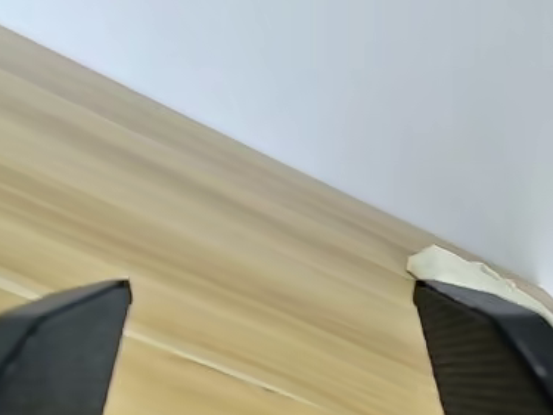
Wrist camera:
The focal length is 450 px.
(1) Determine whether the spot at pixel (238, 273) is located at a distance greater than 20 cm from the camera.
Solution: Yep.
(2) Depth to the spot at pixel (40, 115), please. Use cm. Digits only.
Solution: 39.8
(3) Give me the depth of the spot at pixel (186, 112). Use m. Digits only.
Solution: 0.592
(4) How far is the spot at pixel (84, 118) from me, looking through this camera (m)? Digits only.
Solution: 0.444
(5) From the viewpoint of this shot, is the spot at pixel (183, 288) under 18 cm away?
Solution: Nope.
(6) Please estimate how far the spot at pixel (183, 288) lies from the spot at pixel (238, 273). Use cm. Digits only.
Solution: 5.8
